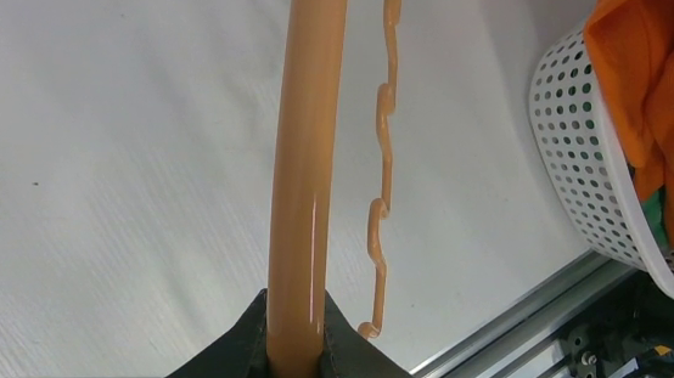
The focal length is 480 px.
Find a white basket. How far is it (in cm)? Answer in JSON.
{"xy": [574, 133], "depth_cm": 32.4}
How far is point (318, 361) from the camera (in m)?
0.093
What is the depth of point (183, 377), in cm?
8.2
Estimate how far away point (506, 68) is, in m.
0.358
